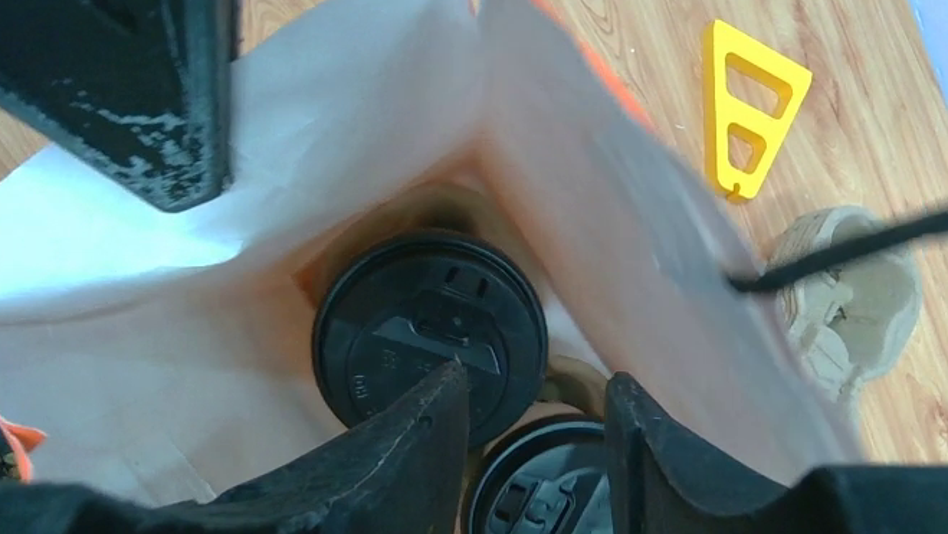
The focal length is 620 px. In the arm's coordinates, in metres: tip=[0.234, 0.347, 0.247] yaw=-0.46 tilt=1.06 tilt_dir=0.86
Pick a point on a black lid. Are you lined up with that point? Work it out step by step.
Black lid: pixel (432, 302)
Spot straight below the gripper: (395, 382)
Gap right in the picture: about -0.011 m, after correcting for the viewing angle (in raw pixels, the point is right of the landing spot)
Gap up in the picture: about 0.027 m
Picture right, in the arm's axes = (cos(yaw), sin(yaw)) = (cos(-0.46), sin(-0.46)) = (0.896, -0.444)
Picture up, in the arm's axes = (-sin(yaw), cos(yaw)) = (0.444, 0.896)
Move = gap right * picture right + gap up * picture up = -0.011 * (0.896, -0.444) + 0.027 * (0.444, 0.896) = (0.002, 0.029) m
Goal = tip + move = (0.234, 0.347) + (0.002, 0.029) = (0.236, 0.376) m
Distance to move = sqrt(0.002^2 + 0.029^2) = 0.029 m
Lined up (within 0.02 m)? 0.029 >= 0.02, so no
